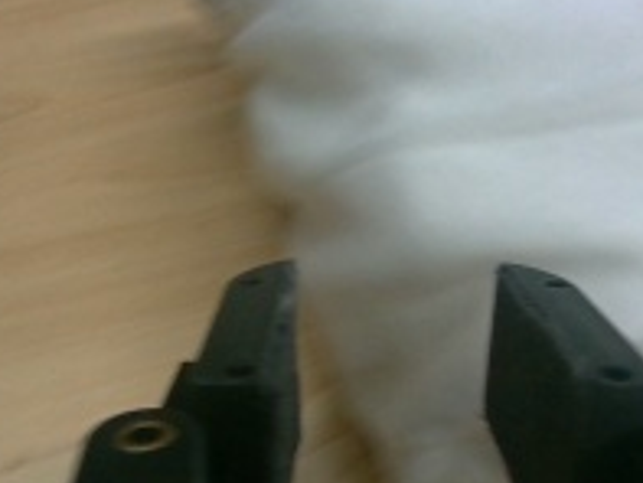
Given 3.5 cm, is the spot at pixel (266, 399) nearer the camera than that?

no

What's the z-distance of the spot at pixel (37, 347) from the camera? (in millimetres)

approximately 210 mm

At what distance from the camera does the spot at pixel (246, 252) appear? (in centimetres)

approximately 23.4 cm

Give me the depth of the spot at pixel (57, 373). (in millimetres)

approximately 205 mm

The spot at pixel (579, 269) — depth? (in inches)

approximately 5.8 in

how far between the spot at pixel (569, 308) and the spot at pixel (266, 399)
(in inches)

approximately 1.7 in

